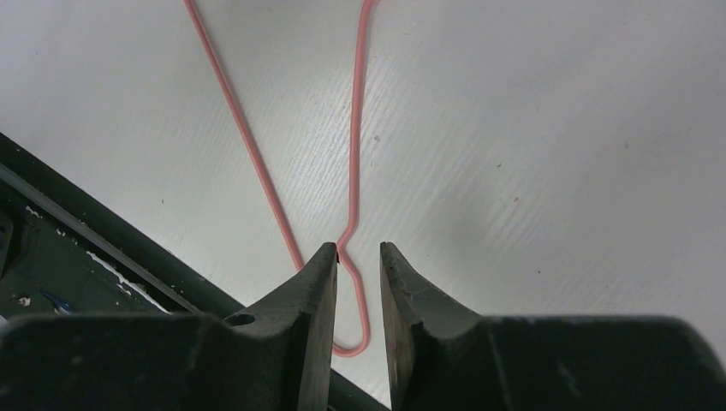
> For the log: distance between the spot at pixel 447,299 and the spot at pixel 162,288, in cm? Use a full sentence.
The estimated distance from the spot at pixel 162,288 to the spot at pixel 447,299 is 26.5 centimeters.
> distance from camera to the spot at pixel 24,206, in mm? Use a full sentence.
In this image, the depth of the spot at pixel 24,206 is roughly 307 millimeters.
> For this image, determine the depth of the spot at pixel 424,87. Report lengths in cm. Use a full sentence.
Relative to the camera, the spot at pixel 424,87 sits at a depth of 20.6 centimeters.
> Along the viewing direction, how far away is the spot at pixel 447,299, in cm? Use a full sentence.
Measured from the camera, the spot at pixel 447,299 is 9.0 centimeters away.
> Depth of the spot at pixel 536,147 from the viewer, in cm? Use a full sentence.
Looking through the camera, the spot at pixel 536,147 is about 19.5 centimeters away.
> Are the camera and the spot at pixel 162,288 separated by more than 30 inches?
no
